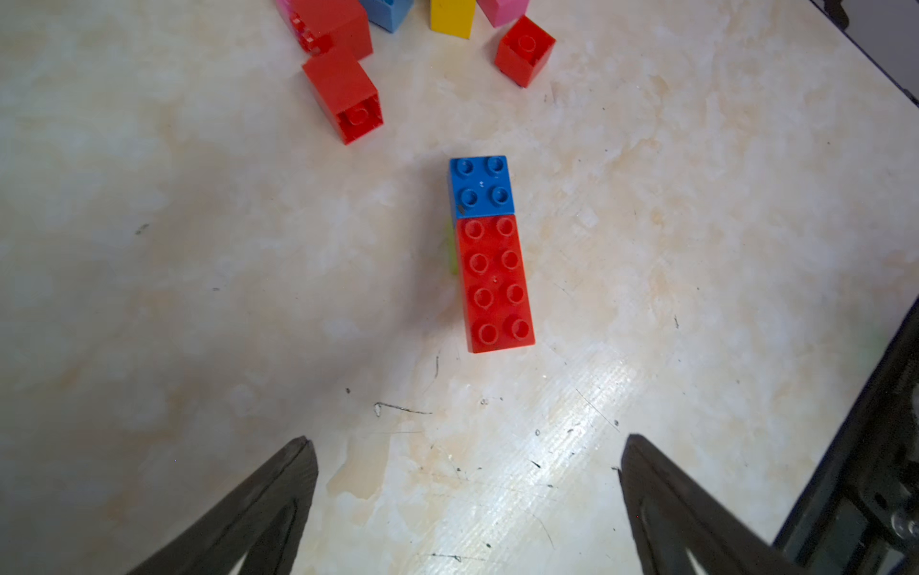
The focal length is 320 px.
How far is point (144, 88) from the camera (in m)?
0.215
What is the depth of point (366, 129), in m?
0.227
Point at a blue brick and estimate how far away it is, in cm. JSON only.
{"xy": [480, 178], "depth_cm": 17.2}
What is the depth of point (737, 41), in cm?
29.3
